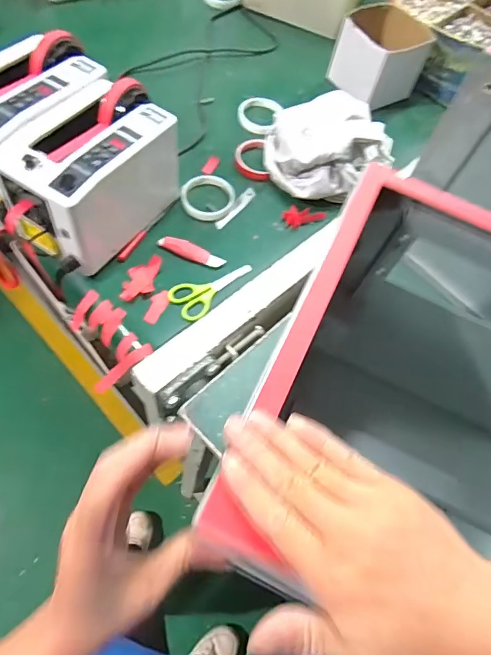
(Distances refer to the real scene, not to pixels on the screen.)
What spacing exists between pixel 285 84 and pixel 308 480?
35.34 inches

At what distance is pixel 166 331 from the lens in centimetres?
60.3

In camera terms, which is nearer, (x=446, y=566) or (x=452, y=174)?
(x=446, y=566)

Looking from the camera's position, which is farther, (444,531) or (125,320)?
(125,320)

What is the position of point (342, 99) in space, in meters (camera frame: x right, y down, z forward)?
(0.163, -0.382, 0.745)

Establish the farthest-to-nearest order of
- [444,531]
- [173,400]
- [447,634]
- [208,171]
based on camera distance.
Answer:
[208,171]
[173,400]
[444,531]
[447,634]

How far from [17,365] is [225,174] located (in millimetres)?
969

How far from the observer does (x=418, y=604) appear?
0.604 ft

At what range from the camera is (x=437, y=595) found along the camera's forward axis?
18.5 cm

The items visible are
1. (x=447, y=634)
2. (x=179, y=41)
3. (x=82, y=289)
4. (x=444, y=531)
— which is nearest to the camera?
(x=447, y=634)

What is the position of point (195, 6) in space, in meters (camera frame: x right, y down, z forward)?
(-0.112, -0.712, 0.986)

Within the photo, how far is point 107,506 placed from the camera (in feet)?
0.68

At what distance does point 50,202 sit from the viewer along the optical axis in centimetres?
53.2

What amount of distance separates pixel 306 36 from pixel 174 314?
0.78m

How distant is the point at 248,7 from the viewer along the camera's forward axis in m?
1.02

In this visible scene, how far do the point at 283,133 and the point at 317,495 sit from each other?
2.179ft

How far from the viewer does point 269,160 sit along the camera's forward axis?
0.75 metres

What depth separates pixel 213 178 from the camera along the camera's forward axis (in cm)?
73.1

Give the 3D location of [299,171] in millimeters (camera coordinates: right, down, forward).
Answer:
(88, -255, 728)

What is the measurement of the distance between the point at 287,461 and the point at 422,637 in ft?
0.30

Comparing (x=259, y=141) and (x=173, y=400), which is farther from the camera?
(x=259, y=141)

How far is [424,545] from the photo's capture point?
0.20 metres

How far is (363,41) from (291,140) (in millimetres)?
276
